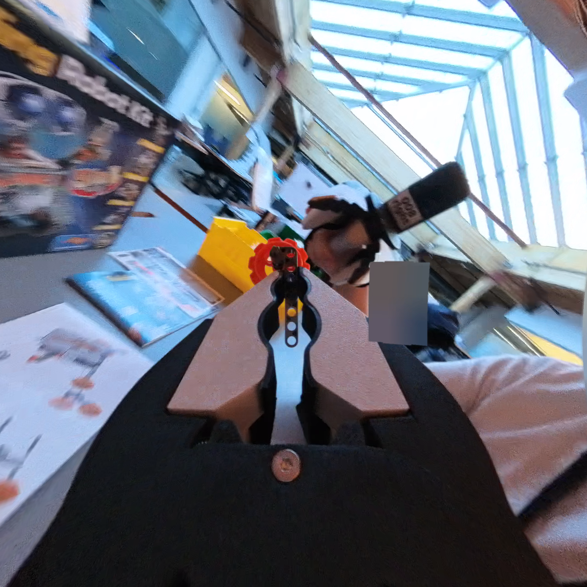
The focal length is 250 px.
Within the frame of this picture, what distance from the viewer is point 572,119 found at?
13.552 ft

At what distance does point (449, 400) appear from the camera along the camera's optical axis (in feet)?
0.218

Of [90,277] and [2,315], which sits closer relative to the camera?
[2,315]

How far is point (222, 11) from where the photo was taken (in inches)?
187.33

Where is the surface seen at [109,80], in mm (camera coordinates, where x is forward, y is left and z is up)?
(226, 169, 196)

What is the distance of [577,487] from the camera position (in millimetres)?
255

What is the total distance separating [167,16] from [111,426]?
6.512 metres

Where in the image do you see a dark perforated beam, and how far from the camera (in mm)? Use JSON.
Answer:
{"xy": [290, 320], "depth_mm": 139}

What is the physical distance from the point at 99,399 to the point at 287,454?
24.5 centimetres

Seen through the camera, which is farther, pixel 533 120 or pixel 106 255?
pixel 533 120

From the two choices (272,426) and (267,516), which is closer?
(267,516)

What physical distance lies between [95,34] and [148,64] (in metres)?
3.978

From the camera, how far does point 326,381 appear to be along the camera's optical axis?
0.071 m

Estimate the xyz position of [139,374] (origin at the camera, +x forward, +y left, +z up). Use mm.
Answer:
(261, 164, -86)

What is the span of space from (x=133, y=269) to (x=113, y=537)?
42.2 cm

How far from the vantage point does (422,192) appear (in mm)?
272

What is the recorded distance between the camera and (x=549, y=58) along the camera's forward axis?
397.1cm

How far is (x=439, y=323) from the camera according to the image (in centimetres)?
116.6
